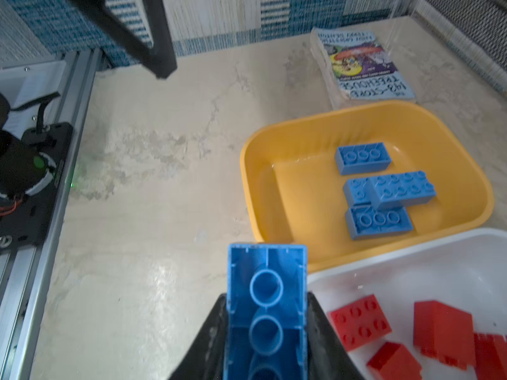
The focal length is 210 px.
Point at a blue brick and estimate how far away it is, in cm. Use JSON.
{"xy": [266, 263], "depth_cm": 8.8}
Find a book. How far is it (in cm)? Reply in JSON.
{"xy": [363, 66], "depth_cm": 37.5}
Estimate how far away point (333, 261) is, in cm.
18.3
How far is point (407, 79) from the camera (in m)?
0.393
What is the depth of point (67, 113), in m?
0.377
